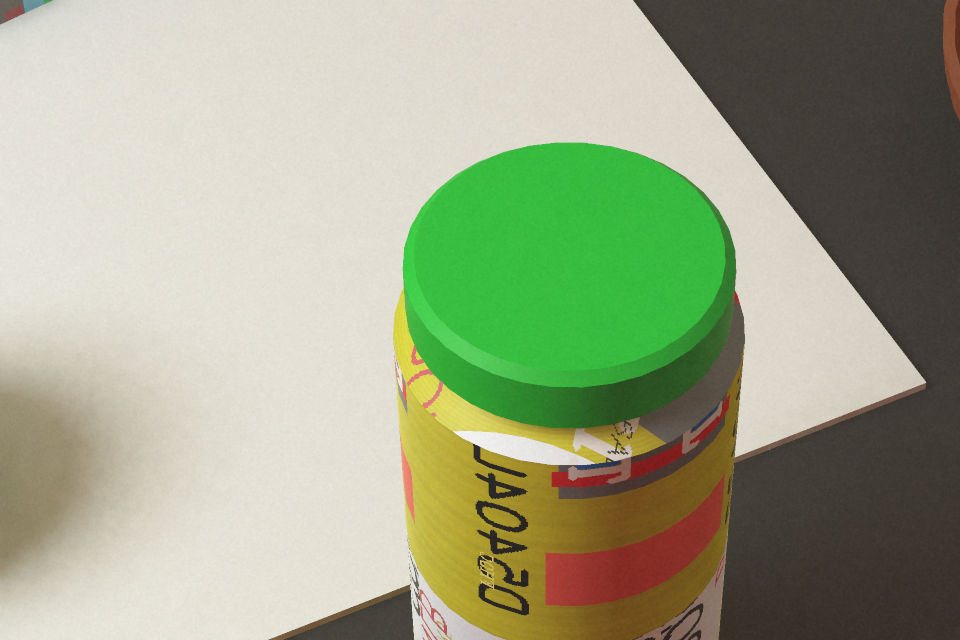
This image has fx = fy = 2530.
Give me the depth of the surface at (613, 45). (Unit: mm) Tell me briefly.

I'd estimate 702 millimetres.

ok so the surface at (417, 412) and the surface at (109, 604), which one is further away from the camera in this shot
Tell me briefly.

The surface at (109, 604) sits farther back.

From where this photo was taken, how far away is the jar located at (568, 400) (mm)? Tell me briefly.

That's 429 millimetres.

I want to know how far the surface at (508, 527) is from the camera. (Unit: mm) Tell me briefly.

Approximately 455 millimetres.

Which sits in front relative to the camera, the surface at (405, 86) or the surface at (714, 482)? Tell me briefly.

It's the surface at (714, 482).

